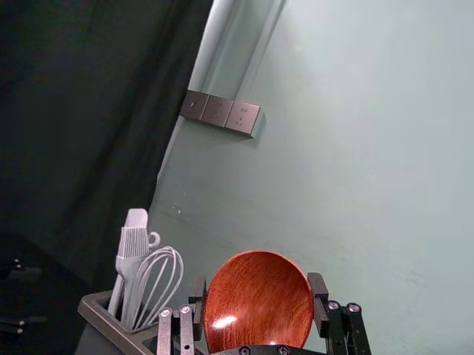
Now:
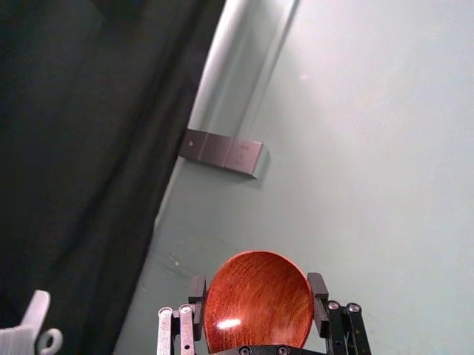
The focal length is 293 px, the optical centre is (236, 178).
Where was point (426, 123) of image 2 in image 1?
[399, 96]
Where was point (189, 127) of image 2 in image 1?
[189, 88]
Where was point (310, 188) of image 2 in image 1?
[301, 147]
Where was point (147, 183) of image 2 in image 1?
[151, 139]
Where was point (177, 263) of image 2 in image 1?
[179, 211]
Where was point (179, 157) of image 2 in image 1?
[180, 116]
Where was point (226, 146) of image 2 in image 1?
[226, 108]
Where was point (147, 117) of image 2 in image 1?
[151, 77]
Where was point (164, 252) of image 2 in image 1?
[166, 203]
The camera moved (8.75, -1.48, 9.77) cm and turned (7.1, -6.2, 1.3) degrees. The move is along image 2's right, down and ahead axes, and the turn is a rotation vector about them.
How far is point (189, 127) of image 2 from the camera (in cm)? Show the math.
In image 1: (189, 88)
Lens distortion: small
With the camera's turn undone = (189, 88) rotated by (-7.1, 6.2, -1.3) degrees = (220, 128)
Disparity in x = 220 − 189 = 31 px
Pixels from centre = 220 − 236 = -16 px
Depth = (focal length × move right − pixels from centre × move ahead) / disparity = (293 × 8.75 − (-16) × 9.77) / 31 = (2563.75 − (-156.32)) / 31 = 2720.07 / 31 = 87.7 cm
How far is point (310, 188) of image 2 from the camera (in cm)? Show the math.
In image 1: (301, 147)
Lens distortion: small
With the camera's turn undone = (301, 147) rotated by (-7.1, 6.2, -1.3) degrees = (334, 181)
Disparity in x = 334 − 310 = 24 px
Pixels from centre = 334 − 236 = 98 px
Depth = (focal length × move right − pixels from centre × move ahead) / disparity = (293 × 8.75 − 98 × 9.77) / 24 = (2563.75 − 957.46) / 24 = 1606.29 / 24 = 66.9 cm
